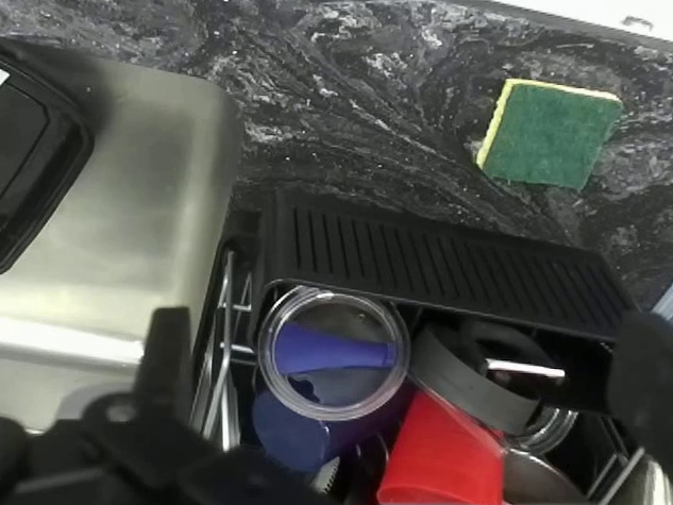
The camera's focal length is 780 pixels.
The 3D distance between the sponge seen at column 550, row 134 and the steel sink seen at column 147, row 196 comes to 15.0 inches.
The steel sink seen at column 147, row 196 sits 29.6 inches from the camera.
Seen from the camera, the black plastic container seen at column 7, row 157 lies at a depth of 27.9 inches.
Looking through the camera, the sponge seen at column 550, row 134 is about 23.1 inches away.
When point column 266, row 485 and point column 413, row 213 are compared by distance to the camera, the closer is point column 266, row 485.
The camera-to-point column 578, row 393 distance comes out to 19.8 inches.
